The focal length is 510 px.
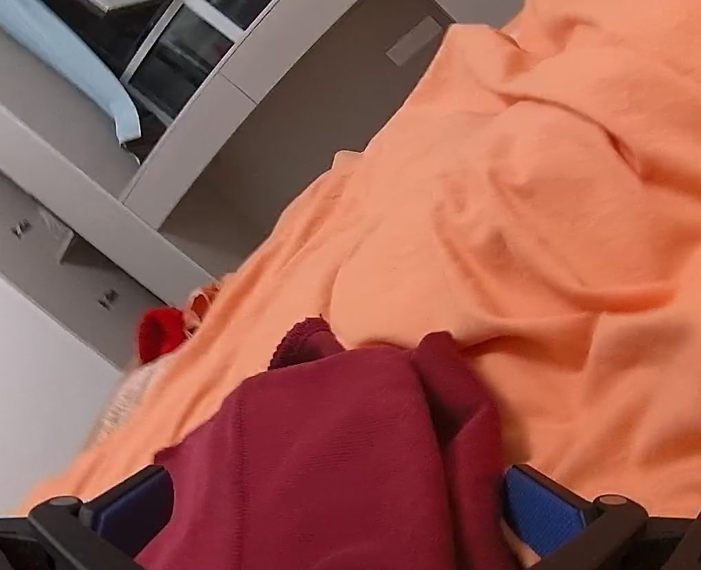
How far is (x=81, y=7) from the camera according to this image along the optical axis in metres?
2.015

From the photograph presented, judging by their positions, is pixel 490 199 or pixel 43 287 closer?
pixel 490 199

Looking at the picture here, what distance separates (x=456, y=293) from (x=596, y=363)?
0.075 meters

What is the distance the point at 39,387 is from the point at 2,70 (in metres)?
1.472

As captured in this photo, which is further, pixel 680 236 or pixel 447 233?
pixel 447 233

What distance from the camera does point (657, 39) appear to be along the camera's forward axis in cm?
17.6

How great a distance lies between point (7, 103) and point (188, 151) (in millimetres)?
919

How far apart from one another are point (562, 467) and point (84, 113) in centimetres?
245.6

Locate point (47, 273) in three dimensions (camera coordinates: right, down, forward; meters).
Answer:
(-1.389, -0.091, 2.076)

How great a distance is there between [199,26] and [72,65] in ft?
2.050

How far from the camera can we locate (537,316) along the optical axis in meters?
0.185

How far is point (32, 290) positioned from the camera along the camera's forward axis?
1983 millimetres

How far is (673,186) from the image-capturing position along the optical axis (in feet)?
0.532

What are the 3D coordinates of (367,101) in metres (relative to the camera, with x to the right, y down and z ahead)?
(0.076, -0.787, 2.108)

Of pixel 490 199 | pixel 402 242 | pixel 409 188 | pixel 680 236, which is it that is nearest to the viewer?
pixel 680 236

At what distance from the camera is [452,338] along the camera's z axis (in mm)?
205

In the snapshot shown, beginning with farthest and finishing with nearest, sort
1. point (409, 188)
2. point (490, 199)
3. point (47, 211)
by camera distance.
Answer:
1. point (47, 211)
2. point (409, 188)
3. point (490, 199)

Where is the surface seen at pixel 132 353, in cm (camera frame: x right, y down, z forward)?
(-99.4, 29.4, 218.8)

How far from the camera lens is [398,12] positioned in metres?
1.887

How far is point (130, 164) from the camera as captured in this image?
2.084 meters

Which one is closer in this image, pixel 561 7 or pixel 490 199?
pixel 490 199

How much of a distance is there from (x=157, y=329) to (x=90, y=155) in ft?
3.415

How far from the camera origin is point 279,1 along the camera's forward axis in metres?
1.480
